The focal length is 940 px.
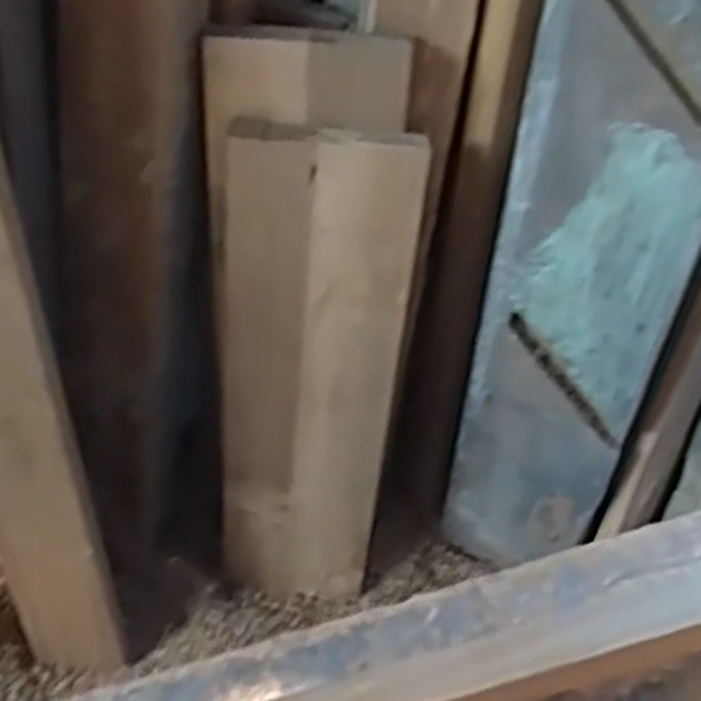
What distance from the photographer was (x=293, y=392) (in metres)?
1.054

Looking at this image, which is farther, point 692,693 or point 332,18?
point 332,18

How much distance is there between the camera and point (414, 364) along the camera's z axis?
1.134 meters

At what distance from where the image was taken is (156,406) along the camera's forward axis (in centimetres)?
106.8

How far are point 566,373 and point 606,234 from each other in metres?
0.201

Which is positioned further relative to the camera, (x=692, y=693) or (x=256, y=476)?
(x=256, y=476)

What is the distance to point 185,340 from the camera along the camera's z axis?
3.444ft

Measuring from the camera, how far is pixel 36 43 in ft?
2.607

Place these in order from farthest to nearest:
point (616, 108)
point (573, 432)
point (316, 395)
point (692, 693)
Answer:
point (573, 432), point (316, 395), point (616, 108), point (692, 693)

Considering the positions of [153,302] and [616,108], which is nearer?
[616,108]

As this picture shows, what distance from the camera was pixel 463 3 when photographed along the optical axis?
0.850m

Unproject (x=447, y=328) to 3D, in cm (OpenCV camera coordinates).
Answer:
(11.2, -2.5, 109.0)

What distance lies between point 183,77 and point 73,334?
0.986 ft

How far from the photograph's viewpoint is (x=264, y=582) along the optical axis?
1.251 meters

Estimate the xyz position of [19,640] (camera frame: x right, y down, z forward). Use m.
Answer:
(-0.415, 0.363, 1.164)

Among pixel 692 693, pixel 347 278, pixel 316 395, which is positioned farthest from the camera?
pixel 316 395

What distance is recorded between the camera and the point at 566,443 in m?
1.177

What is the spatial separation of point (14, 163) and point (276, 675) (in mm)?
491

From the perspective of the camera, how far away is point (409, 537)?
129.9 cm

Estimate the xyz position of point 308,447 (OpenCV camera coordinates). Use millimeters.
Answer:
(-50, 114, 1101)

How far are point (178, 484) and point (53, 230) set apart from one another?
425 mm

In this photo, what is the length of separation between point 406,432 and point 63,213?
510mm

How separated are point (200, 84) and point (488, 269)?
36.3 cm
